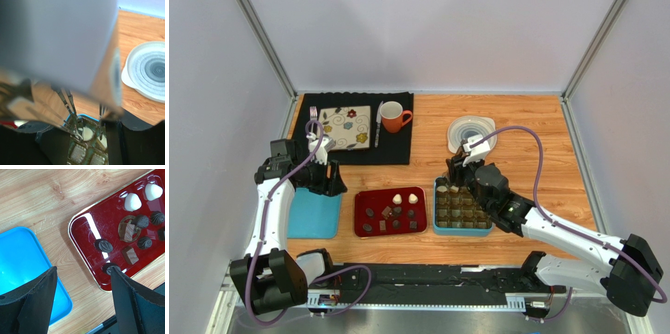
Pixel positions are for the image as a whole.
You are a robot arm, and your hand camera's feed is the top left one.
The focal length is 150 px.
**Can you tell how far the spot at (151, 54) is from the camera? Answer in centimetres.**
41 cm

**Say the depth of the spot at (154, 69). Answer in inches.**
15 in

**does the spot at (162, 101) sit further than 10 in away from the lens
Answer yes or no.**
yes

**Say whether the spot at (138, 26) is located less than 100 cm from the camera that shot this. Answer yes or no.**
yes

